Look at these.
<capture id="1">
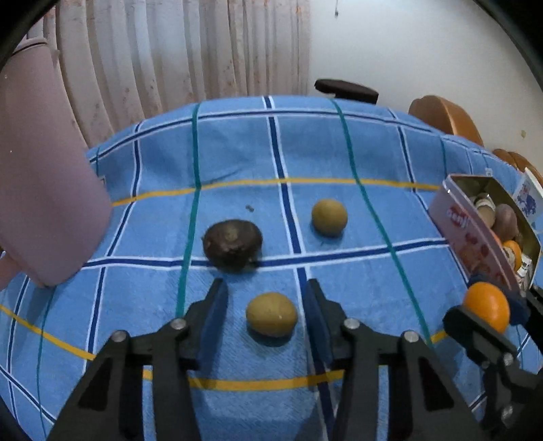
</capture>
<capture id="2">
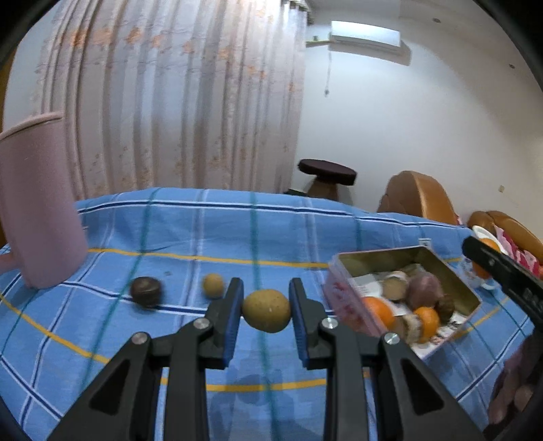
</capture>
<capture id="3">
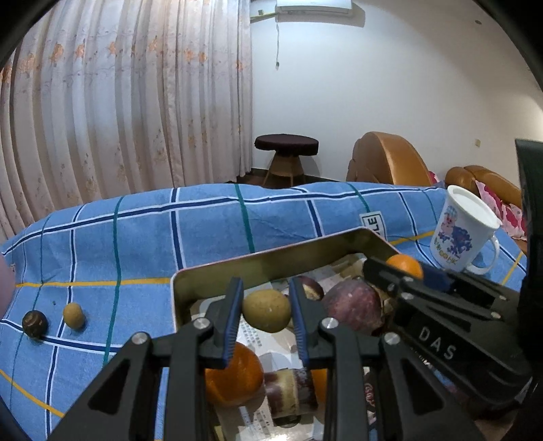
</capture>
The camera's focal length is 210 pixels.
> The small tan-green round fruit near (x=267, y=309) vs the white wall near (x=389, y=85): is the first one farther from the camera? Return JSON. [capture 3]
{"estimate": false}
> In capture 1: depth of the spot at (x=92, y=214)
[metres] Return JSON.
{"estimate_m": 0.145}
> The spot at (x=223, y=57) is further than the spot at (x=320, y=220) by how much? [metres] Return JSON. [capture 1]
{"estimate_m": 0.660}
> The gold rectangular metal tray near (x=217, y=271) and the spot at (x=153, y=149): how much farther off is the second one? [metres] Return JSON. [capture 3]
{"estimate_m": 0.857}
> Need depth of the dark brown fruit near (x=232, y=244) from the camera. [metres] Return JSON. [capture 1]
{"estimate_m": 0.123}
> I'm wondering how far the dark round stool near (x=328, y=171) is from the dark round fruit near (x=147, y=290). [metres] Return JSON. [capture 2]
{"estimate_m": 1.879}
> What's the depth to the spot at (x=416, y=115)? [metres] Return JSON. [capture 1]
{"estimate_m": 1.246}
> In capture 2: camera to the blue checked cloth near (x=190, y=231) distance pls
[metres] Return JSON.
{"estimate_m": 0.271}
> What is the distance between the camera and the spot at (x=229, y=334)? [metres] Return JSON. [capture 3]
{"estimate_m": 0.075}
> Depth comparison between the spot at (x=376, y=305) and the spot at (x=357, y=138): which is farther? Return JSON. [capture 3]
{"estimate": "spot at (x=357, y=138)"}
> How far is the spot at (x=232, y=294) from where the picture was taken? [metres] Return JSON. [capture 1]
{"estimate_m": 0.125}
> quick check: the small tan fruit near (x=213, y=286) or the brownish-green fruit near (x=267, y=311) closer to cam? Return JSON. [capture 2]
{"estimate": "brownish-green fruit"}
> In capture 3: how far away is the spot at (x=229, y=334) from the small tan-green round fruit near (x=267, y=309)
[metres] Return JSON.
{"estimate_m": 0.029}
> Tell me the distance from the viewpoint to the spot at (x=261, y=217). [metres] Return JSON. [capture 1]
{"estimate_m": 0.167}
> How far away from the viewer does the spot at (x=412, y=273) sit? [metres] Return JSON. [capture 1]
{"estimate_m": 0.130}
